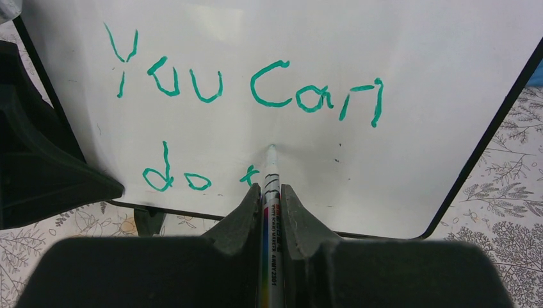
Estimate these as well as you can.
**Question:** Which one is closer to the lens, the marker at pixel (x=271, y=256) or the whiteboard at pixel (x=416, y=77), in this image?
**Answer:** marker

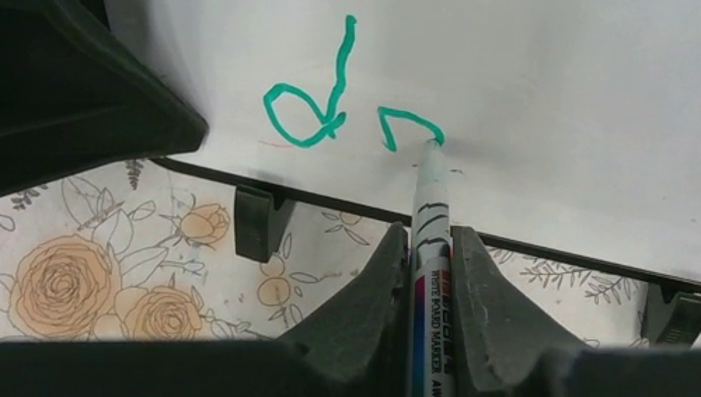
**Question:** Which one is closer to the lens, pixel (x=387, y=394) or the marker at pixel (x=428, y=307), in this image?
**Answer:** pixel (x=387, y=394)

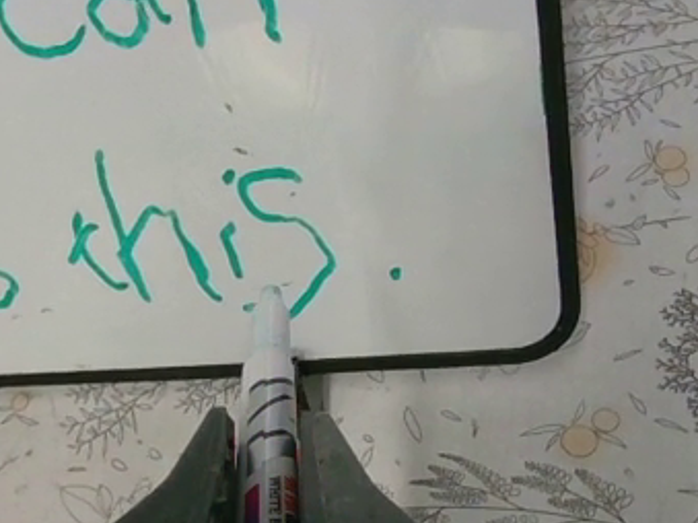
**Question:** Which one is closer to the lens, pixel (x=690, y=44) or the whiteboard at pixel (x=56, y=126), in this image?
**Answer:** whiteboard at pixel (x=56, y=126)

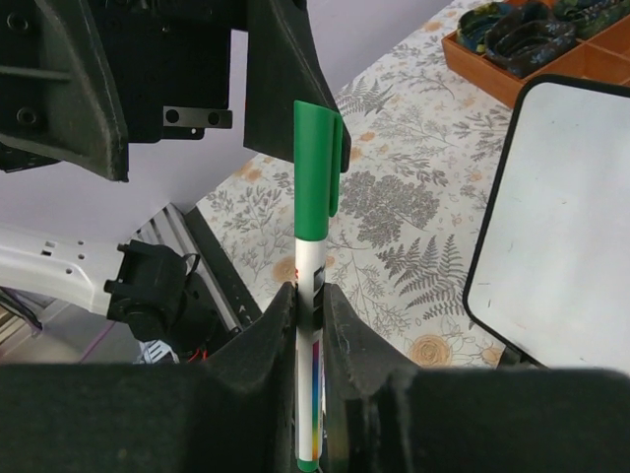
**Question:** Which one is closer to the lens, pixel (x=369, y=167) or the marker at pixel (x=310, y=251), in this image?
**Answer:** marker at pixel (x=310, y=251)

